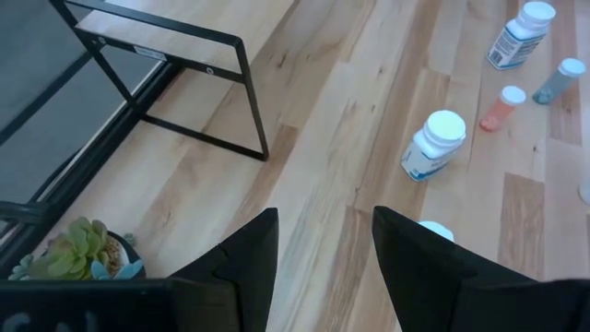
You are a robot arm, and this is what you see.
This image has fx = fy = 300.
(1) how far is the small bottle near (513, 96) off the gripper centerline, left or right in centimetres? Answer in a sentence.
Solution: For the fingers to line up with the small bottle near (513, 96), the hand should shift 24.6 centimeters right.
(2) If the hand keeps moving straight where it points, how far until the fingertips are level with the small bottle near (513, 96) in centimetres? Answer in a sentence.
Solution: Looking down the gripper's axis, the fingertips are behind the small bottle near (513, 96) by 26.7 centimeters.
